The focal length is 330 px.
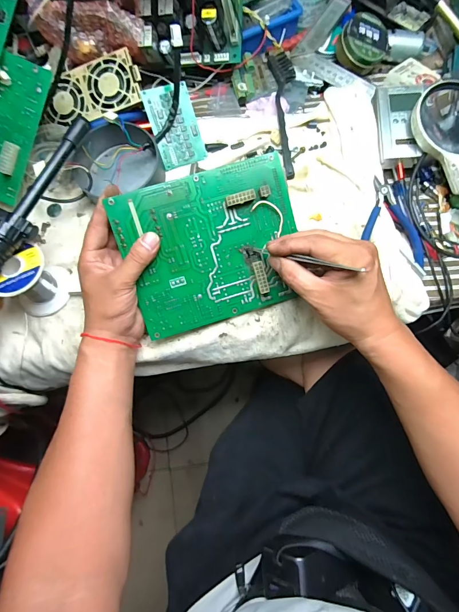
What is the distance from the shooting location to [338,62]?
460 millimetres

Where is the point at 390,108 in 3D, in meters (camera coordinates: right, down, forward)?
(0.202, -0.248, 0.411)

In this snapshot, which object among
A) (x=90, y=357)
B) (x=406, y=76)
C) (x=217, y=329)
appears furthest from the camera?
(x=406, y=76)

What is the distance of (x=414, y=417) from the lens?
0.986 ft

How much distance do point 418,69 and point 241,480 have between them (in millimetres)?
593

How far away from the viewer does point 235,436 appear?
468 mm

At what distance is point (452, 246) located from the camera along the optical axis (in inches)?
15.96

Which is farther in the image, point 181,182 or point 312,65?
point 312,65

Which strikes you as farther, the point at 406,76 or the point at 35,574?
the point at 406,76

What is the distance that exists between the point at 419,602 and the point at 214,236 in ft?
1.342

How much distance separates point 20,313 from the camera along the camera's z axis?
39.7cm

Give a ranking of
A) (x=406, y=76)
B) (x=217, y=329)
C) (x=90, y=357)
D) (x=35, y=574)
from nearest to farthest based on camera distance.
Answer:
(x=35, y=574), (x=90, y=357), (x=217, y=329), (x=406, y=76)

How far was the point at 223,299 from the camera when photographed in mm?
370

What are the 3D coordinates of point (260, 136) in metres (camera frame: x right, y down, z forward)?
(0.042, -0.228, 0.443)

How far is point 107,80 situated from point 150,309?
0.298 meters

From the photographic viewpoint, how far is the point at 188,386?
1031 mm

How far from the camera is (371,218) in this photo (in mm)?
381

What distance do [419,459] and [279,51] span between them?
527mm

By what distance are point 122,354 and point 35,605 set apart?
200 millimetres

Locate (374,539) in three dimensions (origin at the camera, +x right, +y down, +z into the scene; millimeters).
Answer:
(163, 262, 368)

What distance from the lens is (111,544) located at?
27.6 centimetres

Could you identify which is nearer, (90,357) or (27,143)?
(90,357)

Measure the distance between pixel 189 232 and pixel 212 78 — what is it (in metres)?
0.264
